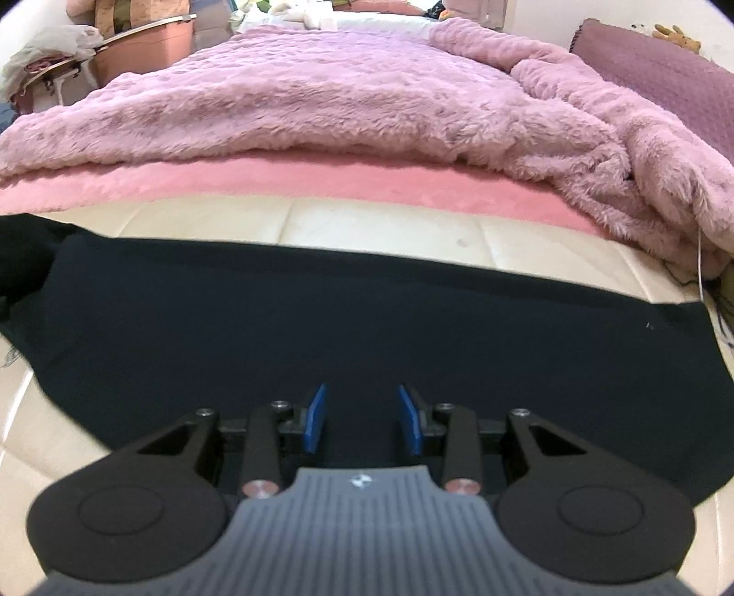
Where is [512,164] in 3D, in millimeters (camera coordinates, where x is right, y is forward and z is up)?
(193, 390, 189)

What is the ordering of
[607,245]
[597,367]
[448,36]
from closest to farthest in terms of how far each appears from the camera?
[597,367] → [607,245] → [448,36]

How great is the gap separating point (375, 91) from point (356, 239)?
0.727 ft

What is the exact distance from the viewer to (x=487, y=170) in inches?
16.09

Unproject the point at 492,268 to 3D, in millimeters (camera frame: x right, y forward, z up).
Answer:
(108, 274, 34)

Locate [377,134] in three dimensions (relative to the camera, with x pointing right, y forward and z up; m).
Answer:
(0.016, 0.373, 0.210)

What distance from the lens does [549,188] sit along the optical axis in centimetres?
39.9

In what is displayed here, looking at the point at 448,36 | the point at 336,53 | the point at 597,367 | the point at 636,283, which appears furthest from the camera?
the point at 448,36

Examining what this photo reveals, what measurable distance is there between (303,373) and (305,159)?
0.29m

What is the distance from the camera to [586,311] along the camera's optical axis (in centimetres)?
24.2

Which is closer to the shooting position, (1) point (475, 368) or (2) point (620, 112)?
(1) point (475, 368)

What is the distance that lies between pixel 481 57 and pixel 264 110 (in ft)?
3.93

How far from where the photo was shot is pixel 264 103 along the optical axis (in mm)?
367

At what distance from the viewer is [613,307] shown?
9.69 inches

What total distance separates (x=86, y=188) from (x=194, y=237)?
30.2 centimetres

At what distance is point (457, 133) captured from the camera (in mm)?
377

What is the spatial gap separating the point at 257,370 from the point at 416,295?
0.413ft

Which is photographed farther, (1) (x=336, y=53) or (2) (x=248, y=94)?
(1) (x=336, y=53)

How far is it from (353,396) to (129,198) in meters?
0.42

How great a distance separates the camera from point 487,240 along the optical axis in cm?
32.3

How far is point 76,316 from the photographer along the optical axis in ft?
0.72

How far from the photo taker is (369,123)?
0.37 metres

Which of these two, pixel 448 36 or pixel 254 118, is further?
pixel 448 36
